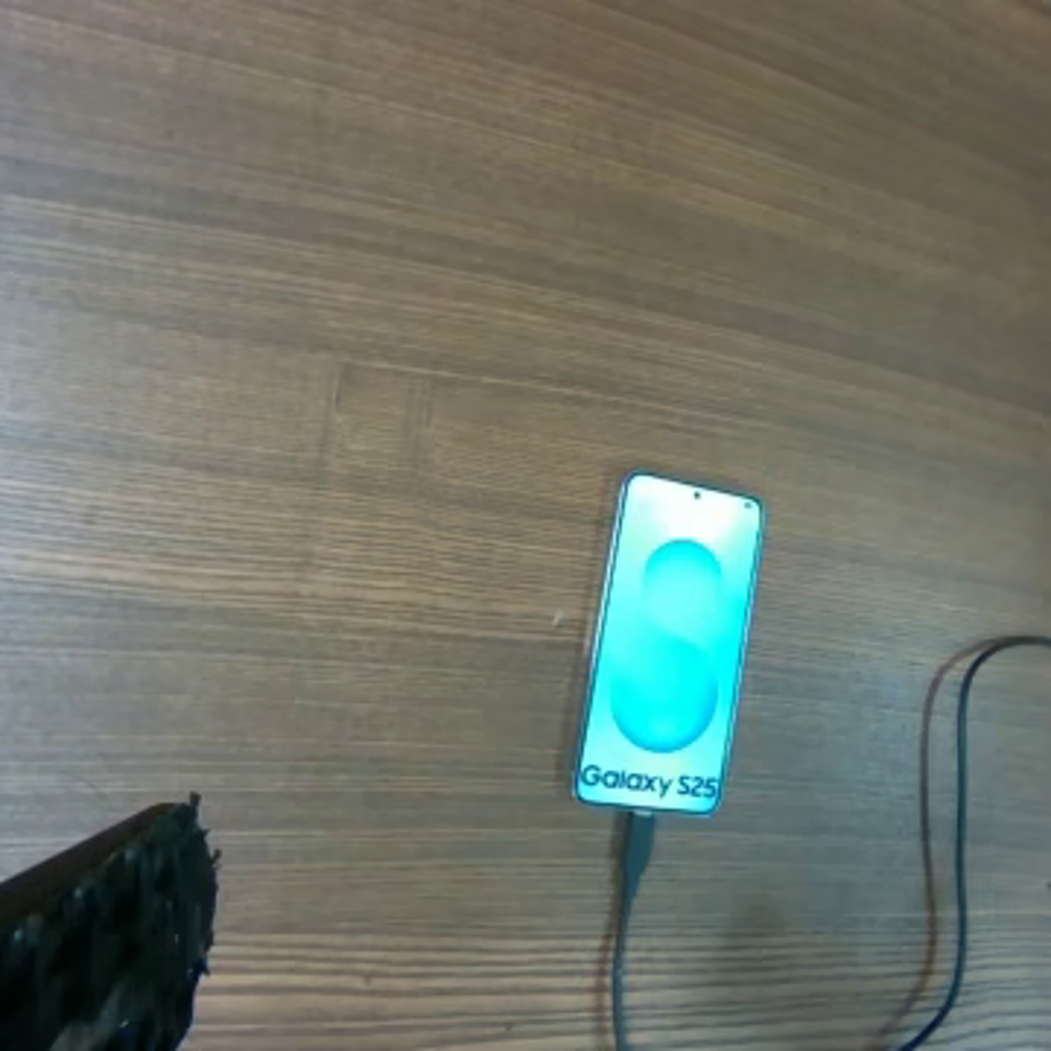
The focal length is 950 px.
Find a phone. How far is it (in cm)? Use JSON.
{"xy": [684, 538], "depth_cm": 42.5}
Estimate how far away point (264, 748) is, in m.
0.361
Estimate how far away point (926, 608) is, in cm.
48.6
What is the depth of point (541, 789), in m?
0.403
